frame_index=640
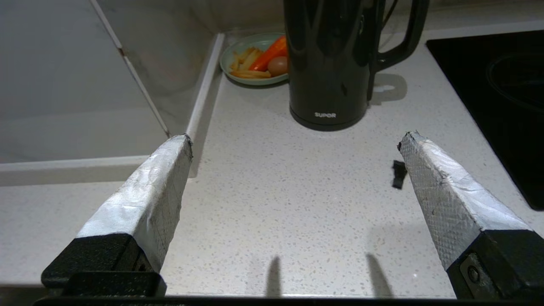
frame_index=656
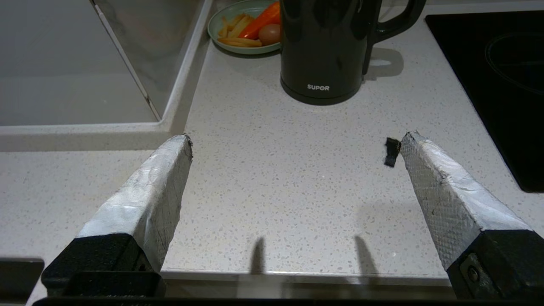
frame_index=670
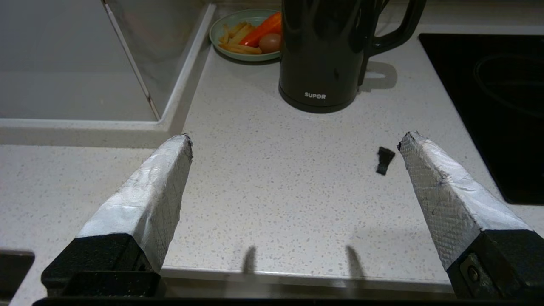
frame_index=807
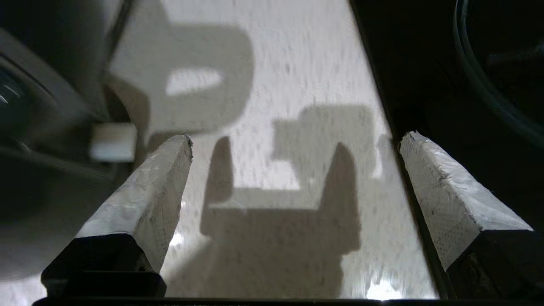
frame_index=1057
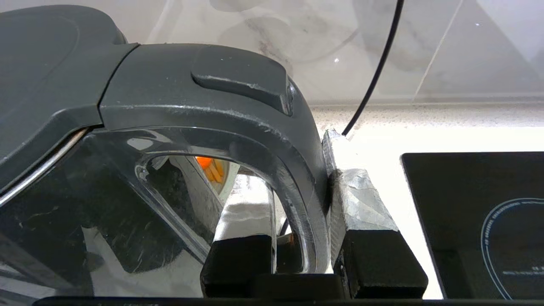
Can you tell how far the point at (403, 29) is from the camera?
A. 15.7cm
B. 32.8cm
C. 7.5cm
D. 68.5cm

B

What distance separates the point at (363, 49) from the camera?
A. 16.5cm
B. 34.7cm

B

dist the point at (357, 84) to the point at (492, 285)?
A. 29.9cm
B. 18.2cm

A

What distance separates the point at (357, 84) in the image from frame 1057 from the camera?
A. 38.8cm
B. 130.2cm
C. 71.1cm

A

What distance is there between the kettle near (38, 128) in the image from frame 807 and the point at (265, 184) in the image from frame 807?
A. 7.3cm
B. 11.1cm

B

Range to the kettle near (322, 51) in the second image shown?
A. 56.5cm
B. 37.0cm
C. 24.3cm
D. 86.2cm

B

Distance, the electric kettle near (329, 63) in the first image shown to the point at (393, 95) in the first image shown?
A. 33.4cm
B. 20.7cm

B

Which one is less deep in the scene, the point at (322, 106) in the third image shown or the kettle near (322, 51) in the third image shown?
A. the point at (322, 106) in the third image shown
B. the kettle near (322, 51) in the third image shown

B

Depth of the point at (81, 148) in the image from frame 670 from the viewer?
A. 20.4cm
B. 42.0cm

B

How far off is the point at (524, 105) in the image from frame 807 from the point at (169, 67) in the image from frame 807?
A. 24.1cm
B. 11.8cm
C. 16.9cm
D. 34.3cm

A

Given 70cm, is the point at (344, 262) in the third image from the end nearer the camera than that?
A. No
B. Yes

B

